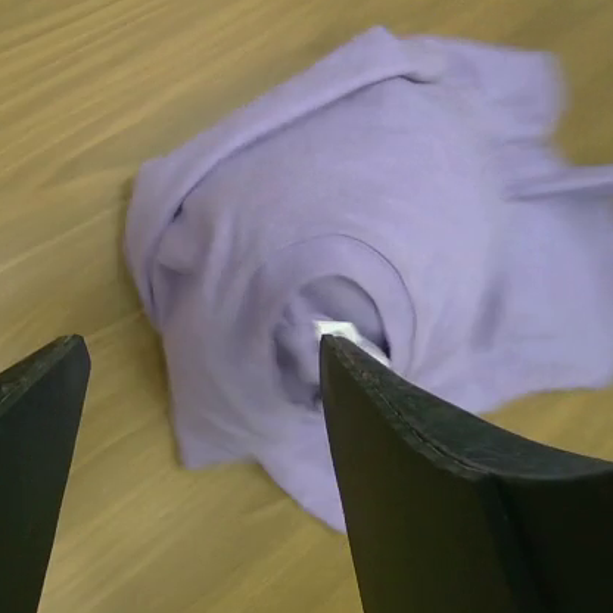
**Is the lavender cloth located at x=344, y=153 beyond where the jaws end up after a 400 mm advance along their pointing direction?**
No

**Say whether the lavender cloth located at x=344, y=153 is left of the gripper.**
No

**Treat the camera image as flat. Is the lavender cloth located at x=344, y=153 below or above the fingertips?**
Above

